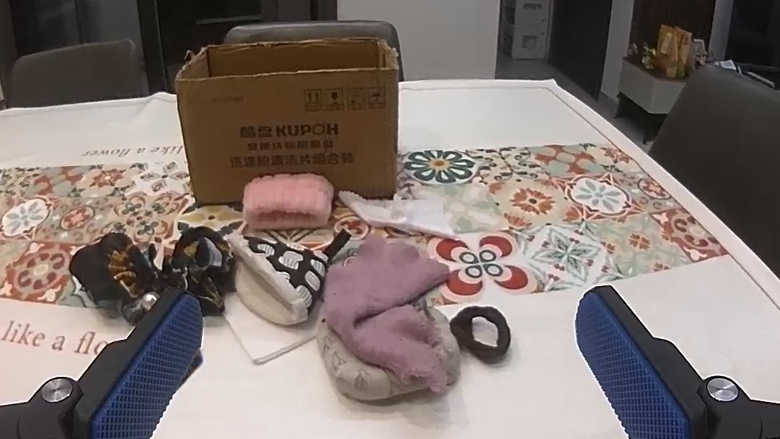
Let's figure out how wide the pink fluffy cloth at x=287, y=199 is. Measure in centimeters. Reply in plain English. -> I'd put it at 5.6 cm.
distance camera the pink fluffy cloth at x=287, y=199
Measure in centimeters. Reply in plain English. -> I'd say 46.1 cm.
Need to know how long the pink fluffy cloth at x=287, y=199 is before moving on. Measure in centimeters. Reply in plain English. -> 9.3 cm, roughly.
